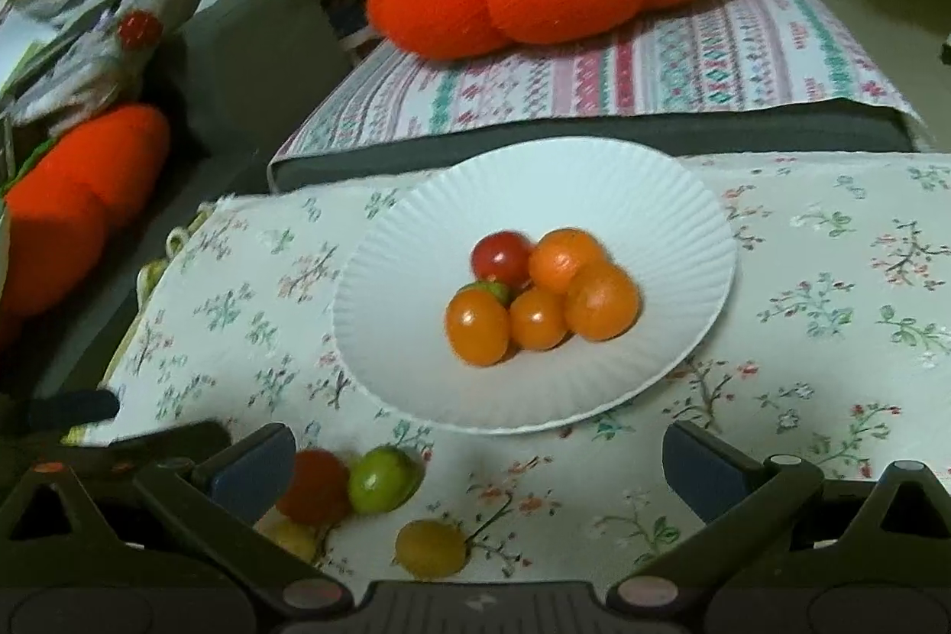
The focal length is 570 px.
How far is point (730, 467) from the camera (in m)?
0.095
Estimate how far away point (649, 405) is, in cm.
25.0
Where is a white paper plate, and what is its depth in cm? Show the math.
Pixel: (400, 341)
Edges: (339, 357), (725, 217)
Apparent span = sqrt((725 - 339)^2 + (357 - 217)^2) = 411 px
Real span: about 20.6 cm
Distance = focal length * real span / apparent span = 570 * 20.6 / 411 = 28.6 cm
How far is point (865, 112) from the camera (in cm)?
31.8
